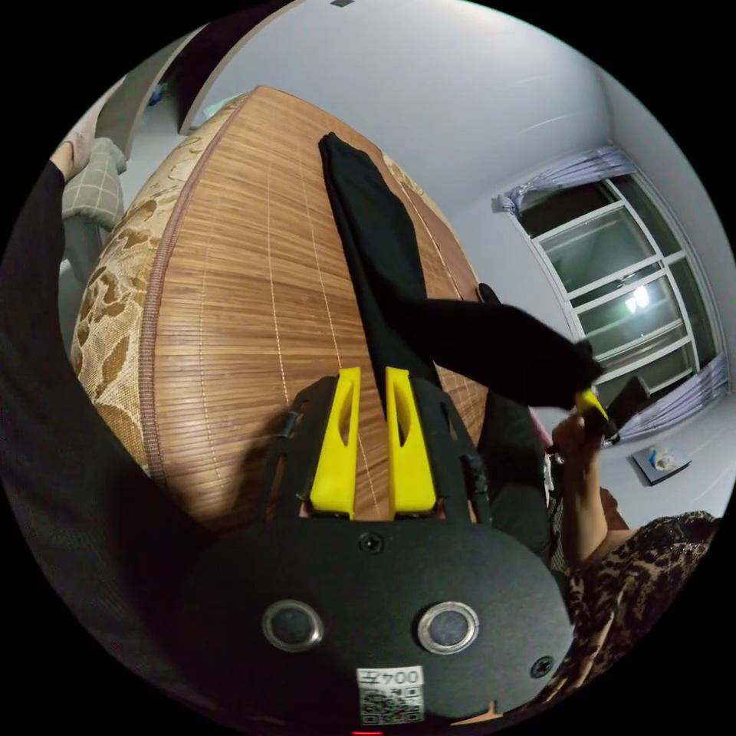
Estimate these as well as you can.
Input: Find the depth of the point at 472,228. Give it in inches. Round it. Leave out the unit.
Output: 93
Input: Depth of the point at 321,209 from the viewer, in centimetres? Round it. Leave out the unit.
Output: 36
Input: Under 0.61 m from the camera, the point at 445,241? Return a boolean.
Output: false
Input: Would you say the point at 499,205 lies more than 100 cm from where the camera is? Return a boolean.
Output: true
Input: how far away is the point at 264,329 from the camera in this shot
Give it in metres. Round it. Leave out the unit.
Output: 0.21
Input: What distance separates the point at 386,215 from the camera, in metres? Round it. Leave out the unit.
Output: 0.49
